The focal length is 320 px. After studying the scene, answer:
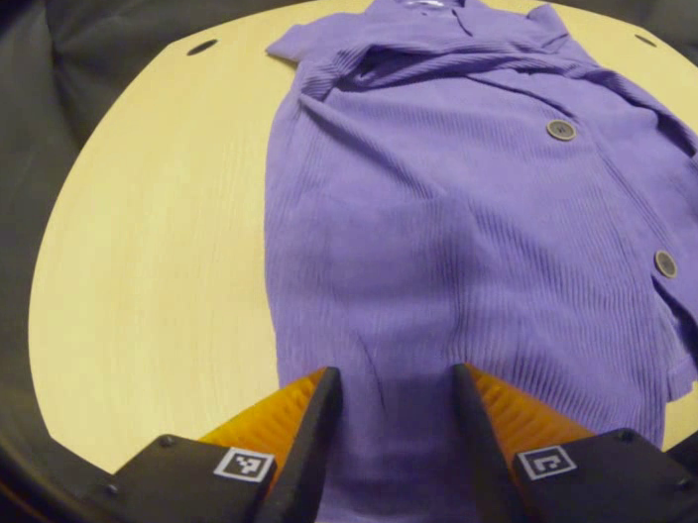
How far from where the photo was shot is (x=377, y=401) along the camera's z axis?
5.65 inches

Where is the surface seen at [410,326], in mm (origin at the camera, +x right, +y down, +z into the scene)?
(30, 37, 154)

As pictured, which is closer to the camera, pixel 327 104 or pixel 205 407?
pixel 205 407

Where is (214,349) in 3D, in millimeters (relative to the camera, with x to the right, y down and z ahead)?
(-83, 60, 174)

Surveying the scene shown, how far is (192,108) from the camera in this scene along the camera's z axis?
292mm

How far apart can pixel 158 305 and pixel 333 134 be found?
0.611 ft

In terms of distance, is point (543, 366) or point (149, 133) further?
point (149, 133)

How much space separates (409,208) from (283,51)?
297 mm

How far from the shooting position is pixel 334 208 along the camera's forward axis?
0.619ft

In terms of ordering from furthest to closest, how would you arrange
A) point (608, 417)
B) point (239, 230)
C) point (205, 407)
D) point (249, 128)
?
point (249, 128) > point (239, 230) > point (205, 407) > point (608, 417)

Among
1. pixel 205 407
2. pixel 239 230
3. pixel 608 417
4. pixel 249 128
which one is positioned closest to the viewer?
pixel 608 417

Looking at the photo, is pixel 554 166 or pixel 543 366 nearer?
pixel 543 366

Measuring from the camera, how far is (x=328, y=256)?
178 mm

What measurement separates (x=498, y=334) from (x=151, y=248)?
24.5cm

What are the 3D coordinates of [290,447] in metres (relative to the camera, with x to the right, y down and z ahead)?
(-0.022, 0.069, 0.087)

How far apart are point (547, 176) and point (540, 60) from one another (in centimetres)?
16.3

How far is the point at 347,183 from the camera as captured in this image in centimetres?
19.6

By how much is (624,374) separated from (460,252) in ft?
0.415

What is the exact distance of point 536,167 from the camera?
0.578 feet

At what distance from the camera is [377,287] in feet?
0.546

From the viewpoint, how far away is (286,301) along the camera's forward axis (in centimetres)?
17.3

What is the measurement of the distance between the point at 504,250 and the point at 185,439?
0.177 meters

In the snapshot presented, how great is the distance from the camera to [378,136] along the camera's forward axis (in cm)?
20.1
